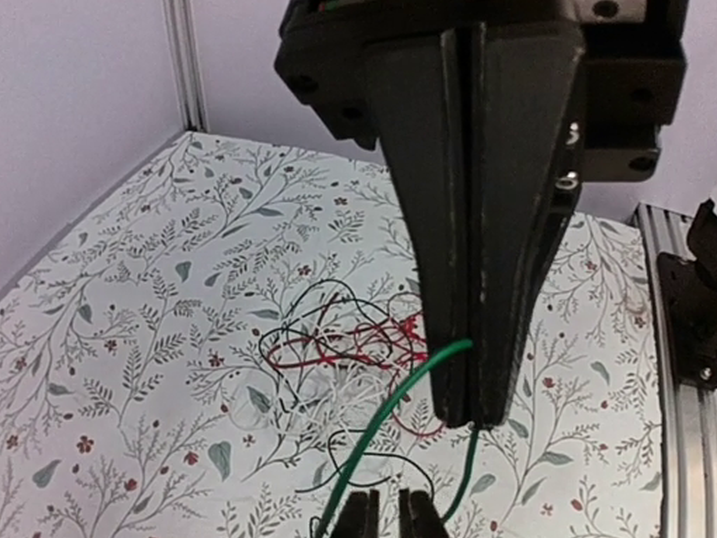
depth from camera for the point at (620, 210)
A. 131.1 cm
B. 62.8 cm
B. 62.8 cm
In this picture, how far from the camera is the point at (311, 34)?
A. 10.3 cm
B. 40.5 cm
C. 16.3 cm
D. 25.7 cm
A. 10.3 cm
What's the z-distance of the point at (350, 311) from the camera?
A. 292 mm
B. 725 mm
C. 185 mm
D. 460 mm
D. 460 mm
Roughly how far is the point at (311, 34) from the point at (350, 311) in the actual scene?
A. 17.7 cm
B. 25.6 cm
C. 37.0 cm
C. 37.0 cm
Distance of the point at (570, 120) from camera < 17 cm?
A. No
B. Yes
B. Yes
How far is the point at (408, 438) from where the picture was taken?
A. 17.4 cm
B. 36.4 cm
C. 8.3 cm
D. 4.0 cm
B. 36.4 cm
